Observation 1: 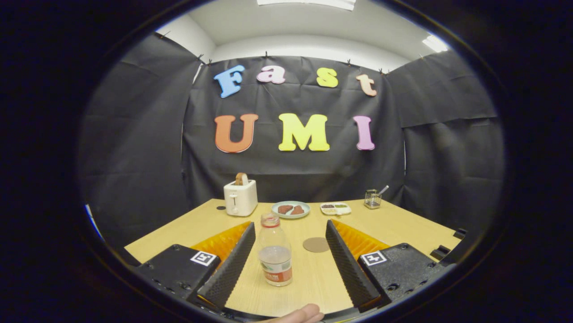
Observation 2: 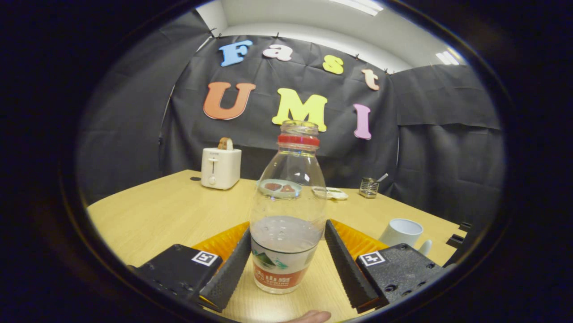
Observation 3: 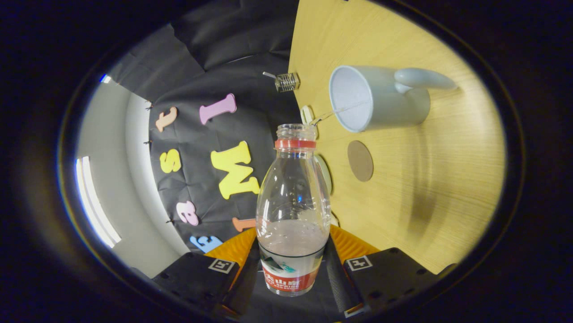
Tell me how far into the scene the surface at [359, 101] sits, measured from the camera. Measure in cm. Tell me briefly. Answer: 11.3 cm or so.
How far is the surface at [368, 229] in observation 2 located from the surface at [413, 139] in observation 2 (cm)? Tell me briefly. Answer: It comes to 110.5 cm.
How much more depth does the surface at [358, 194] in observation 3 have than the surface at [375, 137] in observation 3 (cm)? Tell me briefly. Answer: By about 11.0 cm.
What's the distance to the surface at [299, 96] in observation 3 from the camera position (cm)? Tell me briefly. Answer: Looks like 67.8 cm.
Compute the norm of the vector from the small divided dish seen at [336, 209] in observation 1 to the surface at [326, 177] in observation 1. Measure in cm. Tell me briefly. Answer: Roughly 29.9 cm in a straight line.
